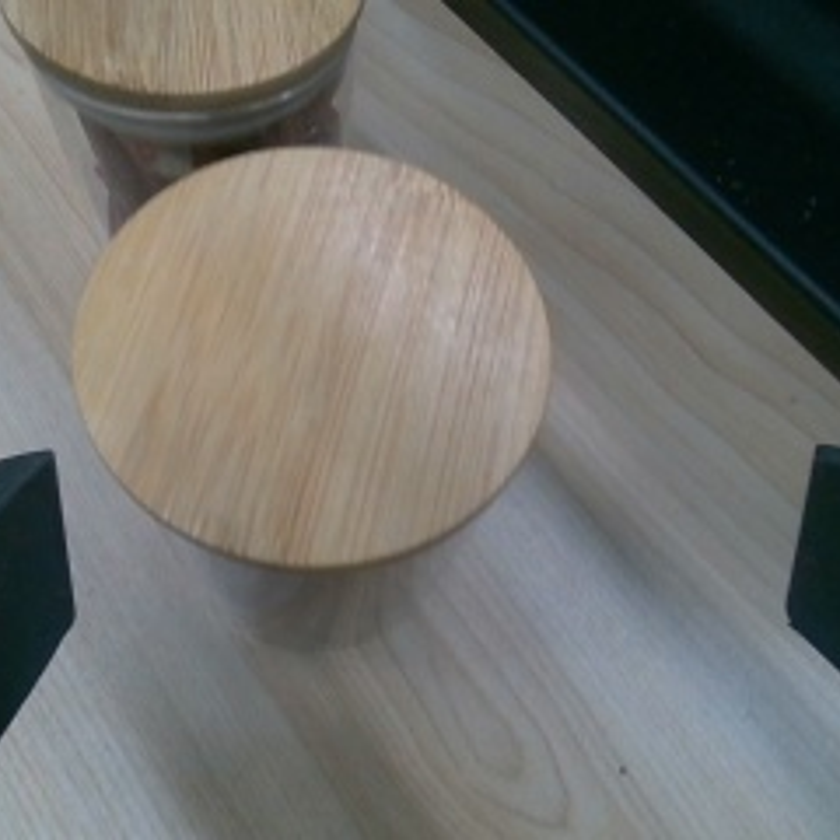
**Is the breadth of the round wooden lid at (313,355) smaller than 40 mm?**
no

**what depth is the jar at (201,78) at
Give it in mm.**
127 mm

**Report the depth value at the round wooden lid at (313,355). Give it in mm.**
106 mm

